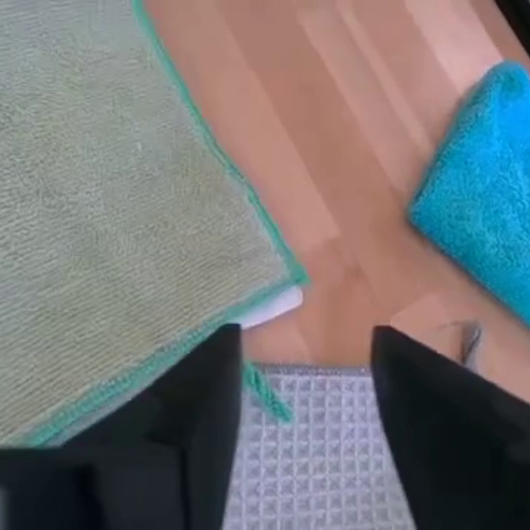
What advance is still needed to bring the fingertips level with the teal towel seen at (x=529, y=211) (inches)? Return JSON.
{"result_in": 7.1}
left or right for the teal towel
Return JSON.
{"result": "right"}
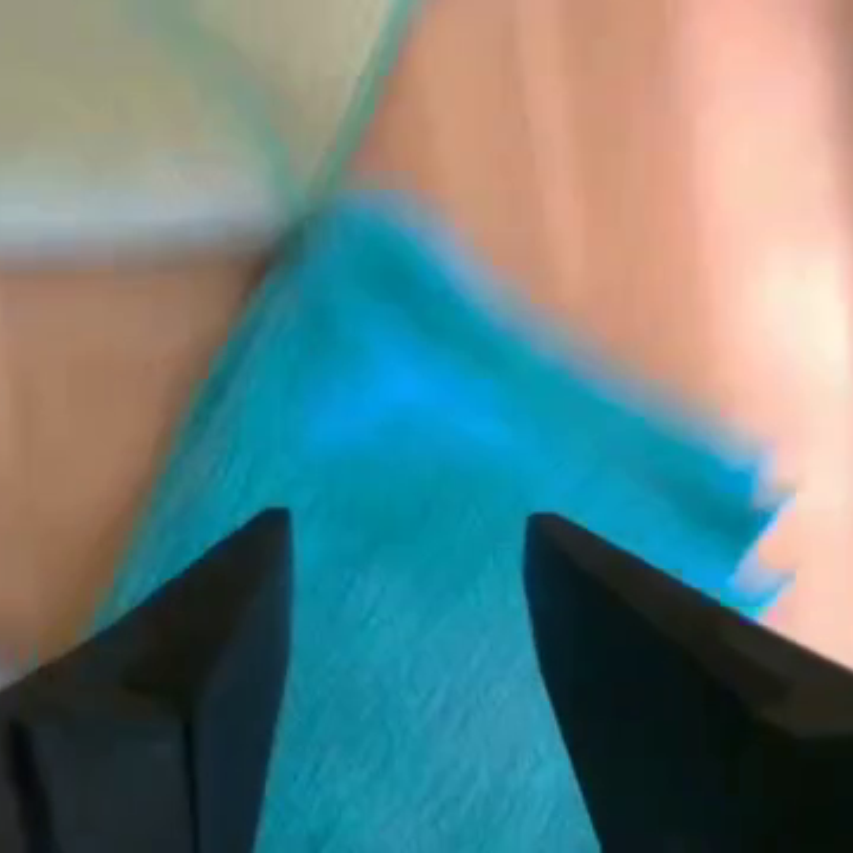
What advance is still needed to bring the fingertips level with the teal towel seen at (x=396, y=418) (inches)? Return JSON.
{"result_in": 2.2}
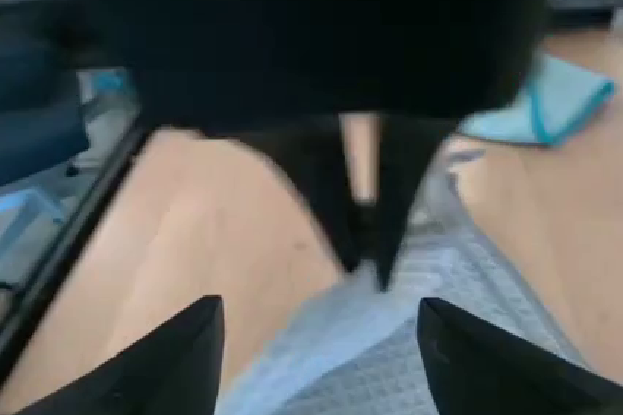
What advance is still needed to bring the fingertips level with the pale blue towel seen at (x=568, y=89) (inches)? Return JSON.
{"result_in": 10.2}
